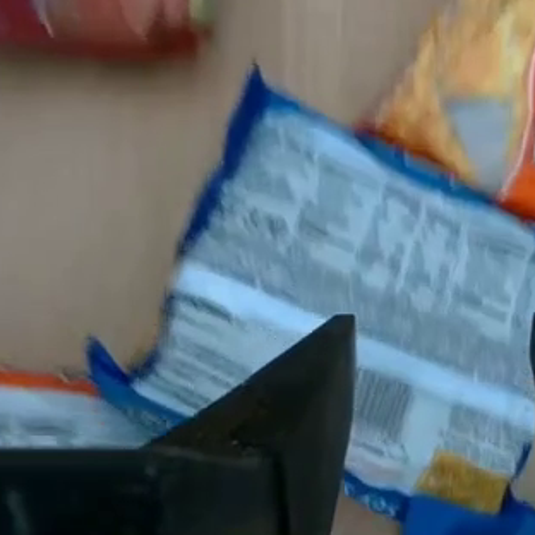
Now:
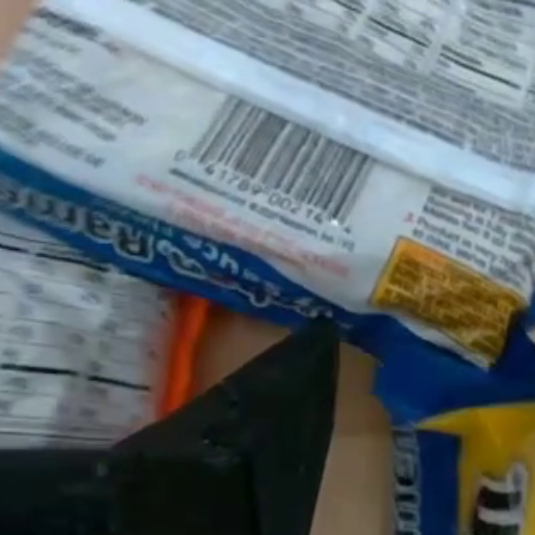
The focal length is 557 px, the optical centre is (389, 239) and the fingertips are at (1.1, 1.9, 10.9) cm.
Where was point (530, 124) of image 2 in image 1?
[515, 349]
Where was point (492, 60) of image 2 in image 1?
[488, 298]
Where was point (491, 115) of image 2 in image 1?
[489, 346]
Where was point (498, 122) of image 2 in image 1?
[494, 351]
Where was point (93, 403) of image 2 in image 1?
out of view
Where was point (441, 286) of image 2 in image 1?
[461, 479]
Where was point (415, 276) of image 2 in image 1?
[444, 475]
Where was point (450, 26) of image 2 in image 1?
[458, 272]
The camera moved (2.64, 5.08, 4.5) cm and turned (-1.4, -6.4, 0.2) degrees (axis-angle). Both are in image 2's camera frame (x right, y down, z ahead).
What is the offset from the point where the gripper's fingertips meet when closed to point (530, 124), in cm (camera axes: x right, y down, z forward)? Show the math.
Match in image 1: (515, 349)
Lens distortion: small
Corrected for the turn = (515, 349) rotated by (1.4, 6.4, -0.2) degrees = (582, 338)
Shift in y = 338 − 124 = 214 px
Pixels from centre = 338 − 239 = 99 px
Depth = (focal length × move down − pixels from centre × move ahead) / shift = (557 × 5.08 − 99 × 4.5) / 214 = (2829.56 − 445.5) / 214 = 2384.06 / 214 = 11.1 cm
Right of the camera = (x − centre x) × depth / focal length = (530 − 389) × 11.1 / 557 = 2.8 cm
Down from the camera = (y − centre y) × depth / focal length = (124 − 239) × 11.1 / 557 = -2.3 cm
From the fingertips = (right, down, depth) − fingertips = (2.8, -2.3, 11.1) − (1.1, 1.9, 10.9) = (1.7, -4.2, 0.2) cm
Between the fingers? no
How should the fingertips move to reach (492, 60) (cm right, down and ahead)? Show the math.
Match in image 1: (488, 298)
Lens distortion: small
Corrected for the turn = (488, 298) rotated by (1.4, 6.4, -0.2) degrees = (554, 285)
Shift in y = 285 − 60 = 225 px
Pixels from centre = 285 − 239 = 46 px
Depth = (focal length × move down − pixels from centre × move ahead) / shift = (557 × 5.08 − 46 × 4.5) / 225 = (2829.56 − 207) / 225 = 2622.56 / 225 = 11.7 cm
Right of the camera = (x − centre x) × depth / focal length = (492 − 389) × 11.7 / 557 = 2.2 cm
Down from the camera = (y − centre y) × depth / focal length = (60 − 239) × 11.7 / 557 = -3.8 cm
From the fingertips = (right, down, depth) − fingertips = (2.2, -3.8, 11.7) − (1.1, 1.9, 10.9) = (1.1, -5.7, 0.8) cm
Between the fingers? no
